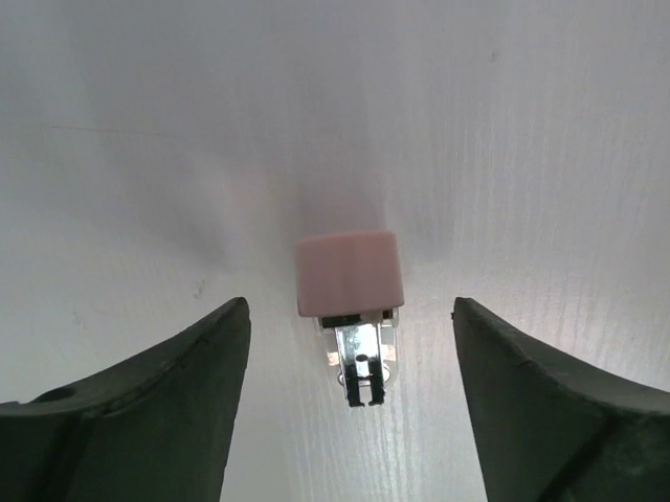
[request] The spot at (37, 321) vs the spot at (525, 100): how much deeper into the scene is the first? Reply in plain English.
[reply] The additional distance from the camera to the spot at (37, 321), beyond the spot at (525, 100), is 3.5 centimetres.
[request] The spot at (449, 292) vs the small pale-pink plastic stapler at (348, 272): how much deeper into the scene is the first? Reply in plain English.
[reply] The additional distance from the camera to the spot at (449, 292), beyond the small pale-pink plastic stapler at (348, 272), is 5.3 centimetres.
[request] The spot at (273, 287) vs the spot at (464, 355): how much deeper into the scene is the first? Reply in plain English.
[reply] The additional distance from the camera to the spot at (273, 287), beyond the spot at (464, 355), is 3.2 centimetres.
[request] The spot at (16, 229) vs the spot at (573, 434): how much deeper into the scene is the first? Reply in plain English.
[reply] The additional distance from the camera to the spot at (16, 229), beyond the spot at (573, 434), is 8.8 centimetres.
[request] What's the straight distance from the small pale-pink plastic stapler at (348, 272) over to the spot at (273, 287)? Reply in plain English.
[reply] A straight line from the small pale-pink plastic stapler at (348, 272) to the spot at (273, 287) would be 5.8 centimetres long.
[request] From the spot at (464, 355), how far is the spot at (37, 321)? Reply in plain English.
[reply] The direct distance between the spot at (464, 355) and the spot at (37, 321) works out to 15.3 centimetres.
